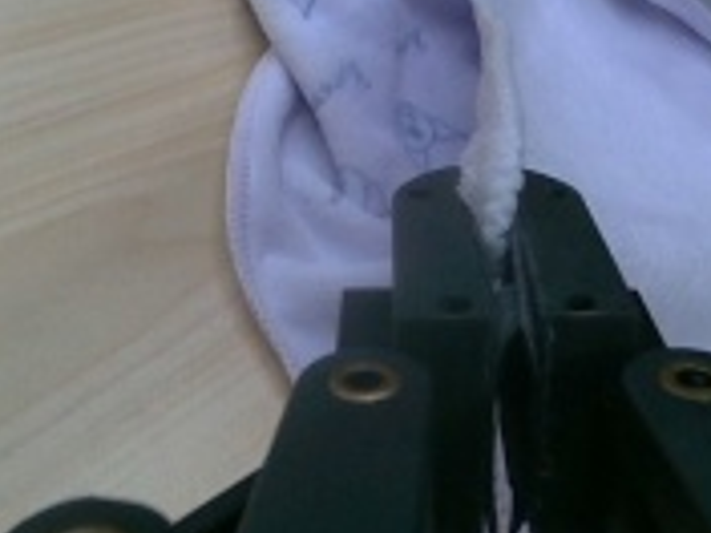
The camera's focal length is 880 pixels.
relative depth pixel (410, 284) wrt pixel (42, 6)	-162 millimetres
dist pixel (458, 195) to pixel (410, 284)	29 millimetres
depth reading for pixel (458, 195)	111 millimetres
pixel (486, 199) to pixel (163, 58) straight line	169 millimetres
